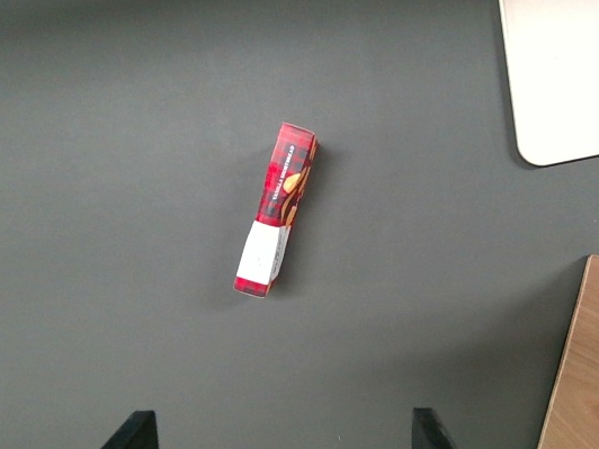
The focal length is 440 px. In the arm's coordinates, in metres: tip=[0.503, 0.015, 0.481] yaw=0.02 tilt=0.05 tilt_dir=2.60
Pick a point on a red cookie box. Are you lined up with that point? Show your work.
Red cookie box: pixel (274, 210)
Where the gripper would land: (318, 263)
Offset right in the picture ≈ -0.047 m
Offset up in the picture ≈ 0.076 m
Picture right, in the arm's axes = (cos(yaw), sin(yaw)) = (cos(0.02), sin(0.02)) = (1.000, 0.020)
Picture up, in the arm's axes = (-sin(yaw), cos(yaw)) = (-0.020, 1.000)
Move = offset right × picture right + offset up × picture up = -0.047 × (1.000, 0.020) + 0.076 × (-0.020, 1.000) = (-0.049, 0.075) m
Target = tip + move = (0.503, 0.015) + (-0.049, 0.075) = (0.454, 0.090) m
Distance to move = √((-0.049)² + 0.075²) = 0.090 m
Lined up (within 0.02 m)? 0.090 ≥ 0.02, so no
